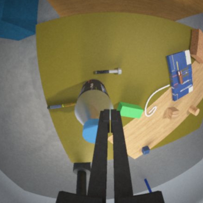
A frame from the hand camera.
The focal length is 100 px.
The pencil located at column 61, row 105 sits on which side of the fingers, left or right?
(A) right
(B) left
B
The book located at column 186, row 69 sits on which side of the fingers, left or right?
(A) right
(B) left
A
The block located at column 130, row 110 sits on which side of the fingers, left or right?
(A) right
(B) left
A
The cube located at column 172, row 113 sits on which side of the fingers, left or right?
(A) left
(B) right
B
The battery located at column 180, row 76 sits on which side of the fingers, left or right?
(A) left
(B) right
B
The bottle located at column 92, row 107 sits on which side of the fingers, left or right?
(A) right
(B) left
B
